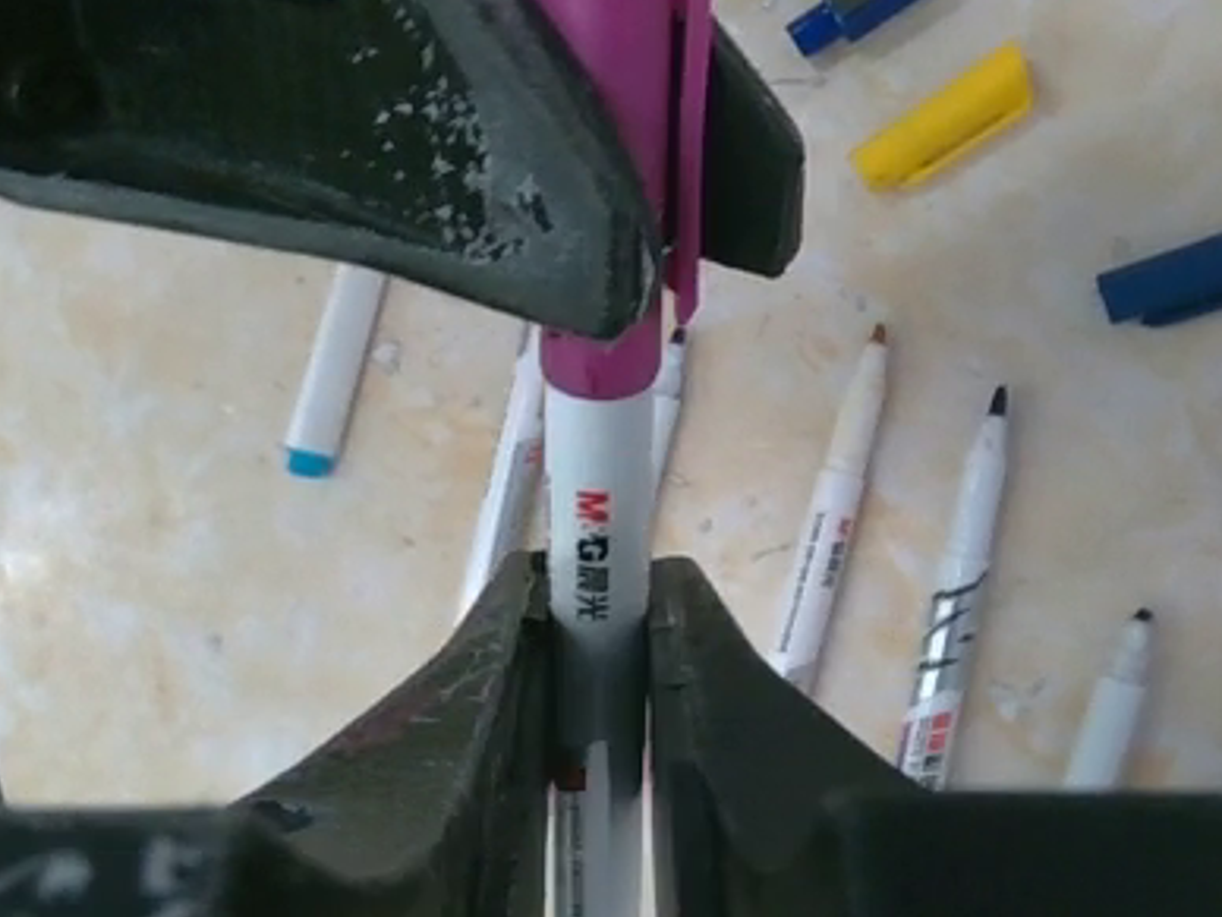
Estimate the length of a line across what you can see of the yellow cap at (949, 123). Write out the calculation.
True size ~ 3.9 cm
Endpoints: (867, 178), (1027, 71)
Apparent size = sqrt((1027 - 867)**2 + (178 - 71)**2) = 192 px
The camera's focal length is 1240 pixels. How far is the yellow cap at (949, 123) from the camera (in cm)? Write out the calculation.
Depth = focal length * true size / apparent size = 1240 * 3.9 / 192 = 25.2 cm
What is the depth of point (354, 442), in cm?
31.9
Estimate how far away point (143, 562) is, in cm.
34.0
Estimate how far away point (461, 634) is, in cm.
11.4
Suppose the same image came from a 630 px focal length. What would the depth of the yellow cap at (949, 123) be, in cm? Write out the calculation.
Depth = focal length * true size / apparent size = 630 * 3.9 / 192 = 12.8 cm
